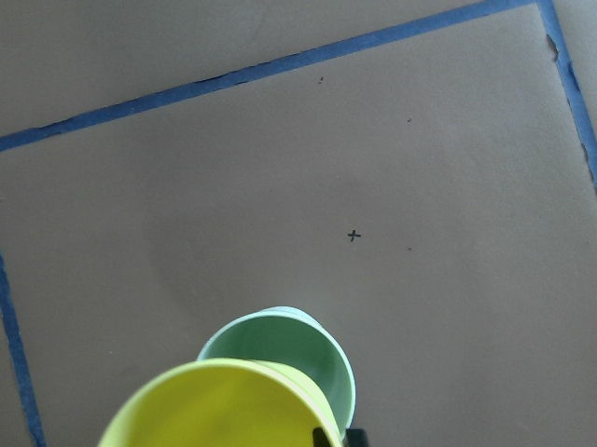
the spot at pixel [3, 315] → the spot at pixel [66, 52] length (millimetres): 183
estimated depth of the spot at pixel [303, 35] (millimetres): 291
camera-to-spot at pixel [3, 315] distance (millimetres): 288
